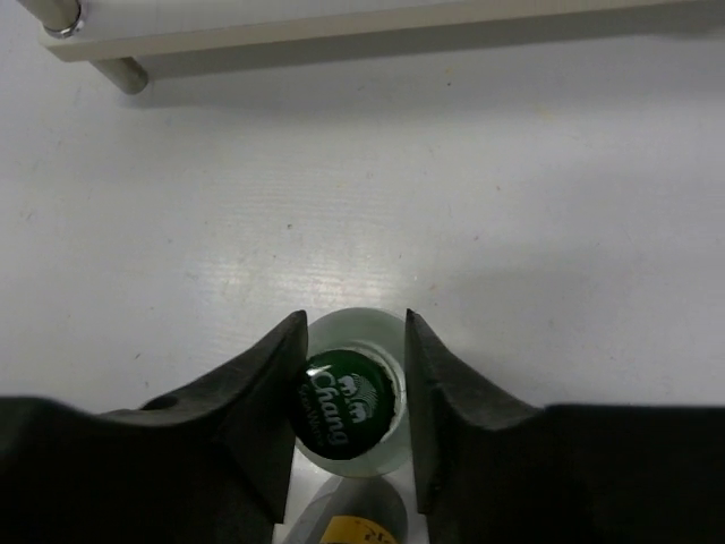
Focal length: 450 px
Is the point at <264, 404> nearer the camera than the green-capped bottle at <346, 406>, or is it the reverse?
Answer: the point at <264, 404>
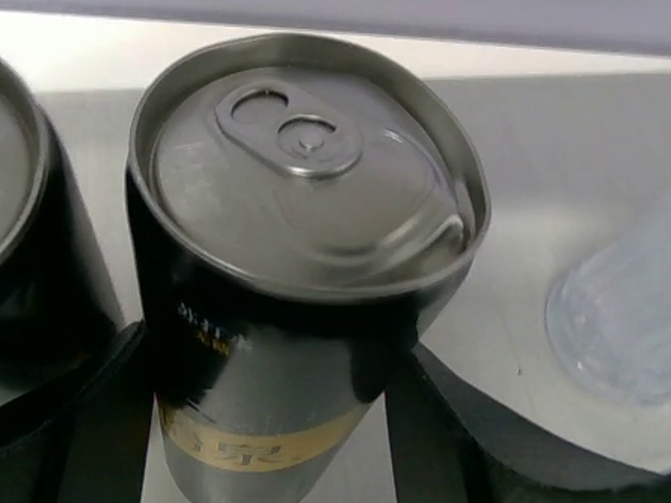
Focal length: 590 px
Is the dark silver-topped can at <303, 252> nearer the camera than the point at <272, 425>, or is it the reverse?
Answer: the dark silver-topped can at <303, 252>
